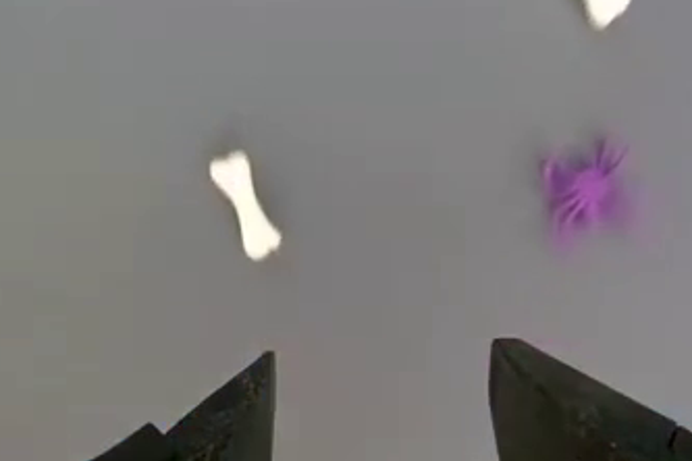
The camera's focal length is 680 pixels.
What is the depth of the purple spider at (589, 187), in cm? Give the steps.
Real span ≈ 2.0 cm
Edges: (547, 202), (616, 179)
Span in the image = √((616 − 547)² + (202 − 179)²) = 73 px
Distance = focal length × real span ÷ span in the image = 680 × 2.0 ÷ 73 = 18.6 cm
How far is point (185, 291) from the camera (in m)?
0.168
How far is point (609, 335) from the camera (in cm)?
19.1
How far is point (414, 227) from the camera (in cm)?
17.3
